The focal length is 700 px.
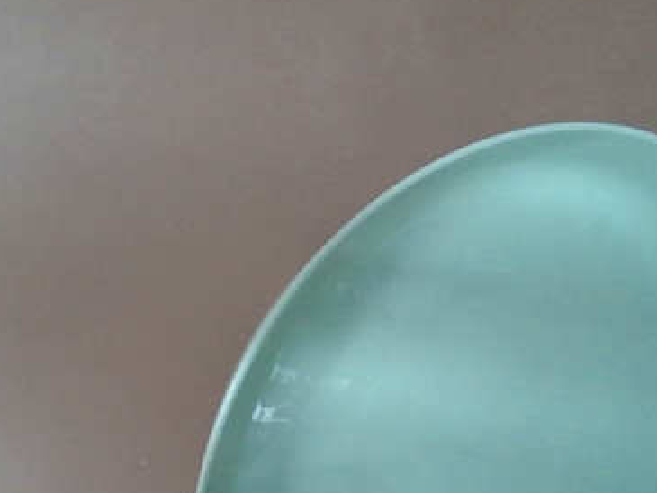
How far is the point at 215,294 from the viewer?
1.250 ft

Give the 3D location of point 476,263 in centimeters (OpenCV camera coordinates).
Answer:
(3.2, 0.4, 16.1)

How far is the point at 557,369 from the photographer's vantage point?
17.7cm

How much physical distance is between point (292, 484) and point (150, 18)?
1.110ft

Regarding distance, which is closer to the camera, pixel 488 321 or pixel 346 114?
pixel 488 321

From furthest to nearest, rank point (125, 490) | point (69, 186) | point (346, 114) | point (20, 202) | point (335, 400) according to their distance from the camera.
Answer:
1. point (20, 202)
2. point (69, 186)
3. point (125, 490)
4. point (346, 114)
5. point (335, 400)

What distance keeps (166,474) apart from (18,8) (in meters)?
0.377

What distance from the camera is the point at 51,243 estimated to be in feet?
1.672

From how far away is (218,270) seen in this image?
37.8 cm

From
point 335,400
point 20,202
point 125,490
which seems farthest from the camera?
point 20,202

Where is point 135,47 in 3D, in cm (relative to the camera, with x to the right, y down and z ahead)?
(-11.9, -12.2, 42.6)

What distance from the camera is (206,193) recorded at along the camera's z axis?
38.4cm

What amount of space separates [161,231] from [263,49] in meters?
0.128

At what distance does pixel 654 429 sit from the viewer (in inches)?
7.49

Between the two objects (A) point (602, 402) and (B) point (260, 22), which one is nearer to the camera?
(A) point (602, 402)

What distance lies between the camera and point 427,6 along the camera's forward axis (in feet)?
0.948

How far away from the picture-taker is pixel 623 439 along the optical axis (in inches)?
7.39

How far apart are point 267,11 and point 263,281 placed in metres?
0.133

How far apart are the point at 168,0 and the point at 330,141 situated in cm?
15.3

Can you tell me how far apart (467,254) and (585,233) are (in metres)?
0.031

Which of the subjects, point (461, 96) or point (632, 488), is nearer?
point (632, 488)

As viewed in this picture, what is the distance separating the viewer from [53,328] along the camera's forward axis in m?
0.512

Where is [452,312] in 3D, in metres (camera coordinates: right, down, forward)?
(0.028, 0.015, 0.162)
